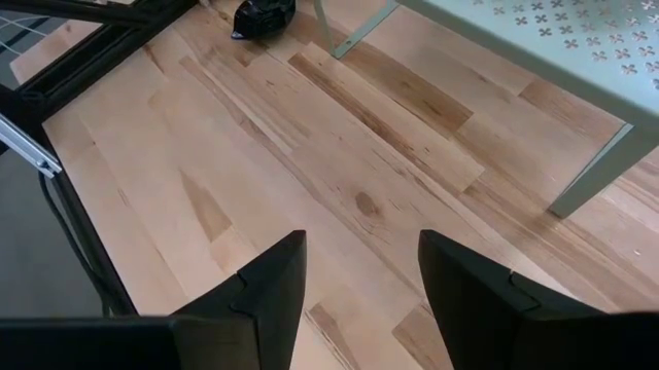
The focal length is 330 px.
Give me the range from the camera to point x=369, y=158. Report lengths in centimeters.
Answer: From the lens, point x=369, y=158 is about 35.9cm away.
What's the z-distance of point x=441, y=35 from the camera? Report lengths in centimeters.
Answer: Point x=441, y=35 is at a depth of 40.4cm.
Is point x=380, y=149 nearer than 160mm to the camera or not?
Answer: No
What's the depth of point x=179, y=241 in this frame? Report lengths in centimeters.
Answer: From the lens, point x=179, y=241 is about 37.0cm away.
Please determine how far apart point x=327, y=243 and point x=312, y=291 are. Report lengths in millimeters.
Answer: Taking depth into account, point x=327, y=243 and point x=312, y=291 are 48mm apart.
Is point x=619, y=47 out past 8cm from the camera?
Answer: Yes
